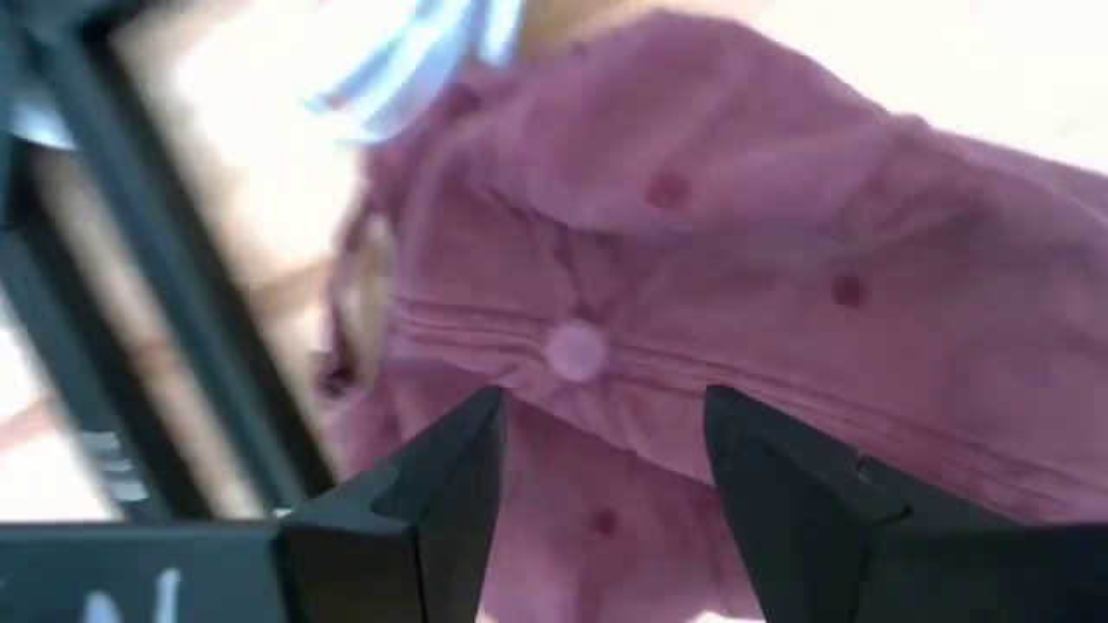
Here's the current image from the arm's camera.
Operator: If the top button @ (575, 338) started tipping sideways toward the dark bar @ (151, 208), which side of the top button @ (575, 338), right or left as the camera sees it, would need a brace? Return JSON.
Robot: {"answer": "left"}
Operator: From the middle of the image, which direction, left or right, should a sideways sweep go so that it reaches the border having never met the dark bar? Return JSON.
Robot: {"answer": "right"}
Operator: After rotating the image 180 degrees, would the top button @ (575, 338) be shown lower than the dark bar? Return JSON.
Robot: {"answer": "no"}
